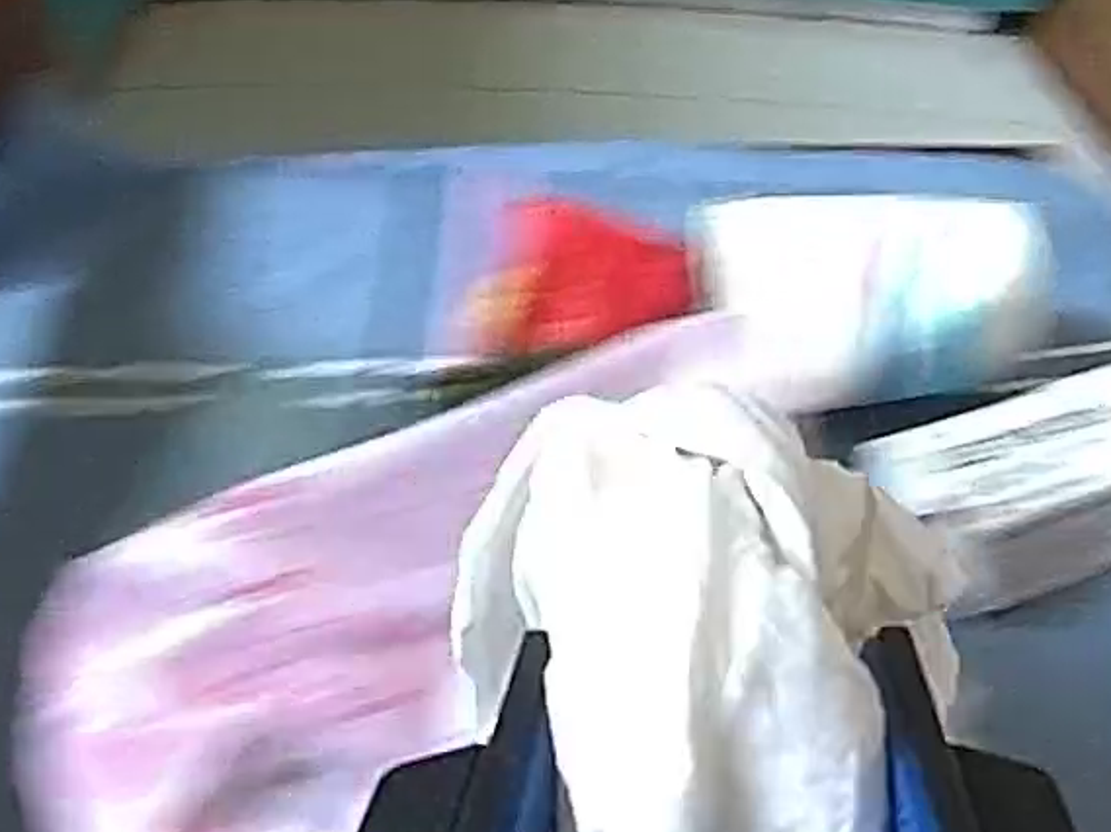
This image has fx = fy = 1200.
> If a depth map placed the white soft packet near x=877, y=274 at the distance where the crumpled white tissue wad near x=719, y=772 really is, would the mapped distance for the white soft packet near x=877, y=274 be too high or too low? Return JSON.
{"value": "too low"}
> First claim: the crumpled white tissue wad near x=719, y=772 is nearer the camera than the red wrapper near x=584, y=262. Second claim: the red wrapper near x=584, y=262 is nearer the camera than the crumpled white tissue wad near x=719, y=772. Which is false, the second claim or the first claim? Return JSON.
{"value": "the second claim"}
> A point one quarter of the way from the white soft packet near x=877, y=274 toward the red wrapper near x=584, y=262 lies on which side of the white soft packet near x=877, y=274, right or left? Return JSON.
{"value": "left"}
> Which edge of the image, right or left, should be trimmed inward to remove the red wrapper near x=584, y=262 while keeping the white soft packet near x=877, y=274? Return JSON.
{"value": "left"}
